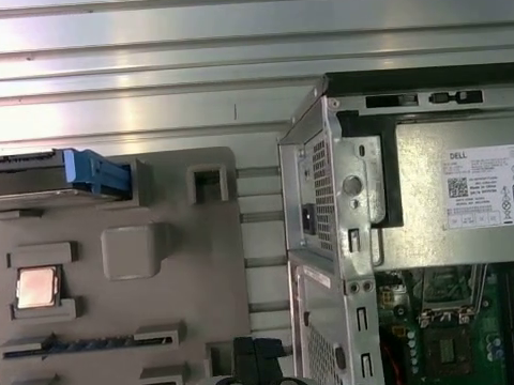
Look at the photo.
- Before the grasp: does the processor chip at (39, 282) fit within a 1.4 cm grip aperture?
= no
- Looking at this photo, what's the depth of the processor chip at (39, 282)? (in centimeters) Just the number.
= 35.4
